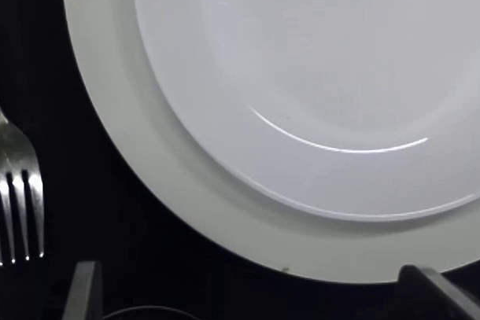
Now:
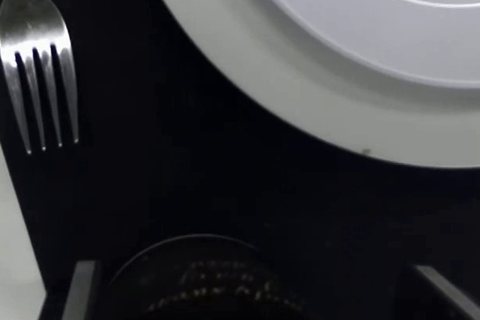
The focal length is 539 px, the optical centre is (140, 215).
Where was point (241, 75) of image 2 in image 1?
[178, 208]
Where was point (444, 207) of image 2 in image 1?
[358, 310]
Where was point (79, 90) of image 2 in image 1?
[46, 209]
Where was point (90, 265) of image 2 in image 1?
on the gripper
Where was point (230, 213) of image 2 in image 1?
[175, 313]
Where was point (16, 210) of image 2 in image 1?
out of view
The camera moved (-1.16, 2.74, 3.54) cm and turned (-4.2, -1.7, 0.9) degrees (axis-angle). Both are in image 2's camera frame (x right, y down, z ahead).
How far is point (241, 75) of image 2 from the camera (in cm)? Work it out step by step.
Match in image 1: (178, 208)
Lens distortion: small
Corrected for the turn = (178, 208) rotated by (4.2, 1.7, -0.9) degrees = (194, 168)
Shift in y = 168 - 75 = 93 px
Pixels from centre = 168 - 215 = -47 px
Depth = (focal length * move down - pixels from centre * move ahead) / shift = (539 * 2.74 - (-47) * 3.54) / 93 = (1476.86 - (-166.38)) / 93 = 1643.24 / 93 = 17.7 cm
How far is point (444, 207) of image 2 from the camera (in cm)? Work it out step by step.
Match in image 1: (358, 310)
Lens distortion: small
Corrected for the turn = (358, 310) rotated by (4.2, 1.7, -0.9) degrees = (376, 267)
Shift in x = 376 - 444 = -68 px
Pixels from centre = 376 - 140 = 236 px
Depth = (focal length * move right - pixels from centre * move ahead) / shift = (539 * (-1.16) - 236 * 3.54) / (-68) = (-625.24 - 835.44) / (-68) = -1460.68 / (-68) = 21.5 cm
